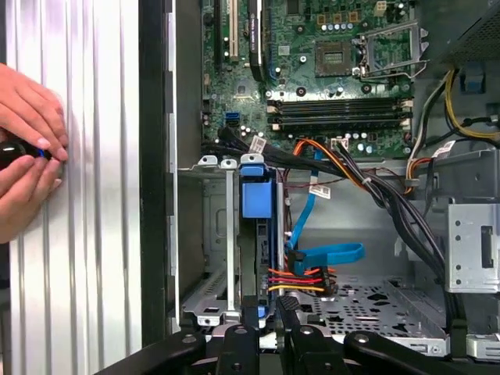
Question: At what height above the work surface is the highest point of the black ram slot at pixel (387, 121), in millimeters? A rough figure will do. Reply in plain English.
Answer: Its top is 48 millimetres up.

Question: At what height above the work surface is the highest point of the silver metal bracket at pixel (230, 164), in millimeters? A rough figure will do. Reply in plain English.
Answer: Its top is 161 millimetres up.

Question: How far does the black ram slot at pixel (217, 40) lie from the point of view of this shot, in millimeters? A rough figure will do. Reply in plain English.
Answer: It's 375 millimetres away.

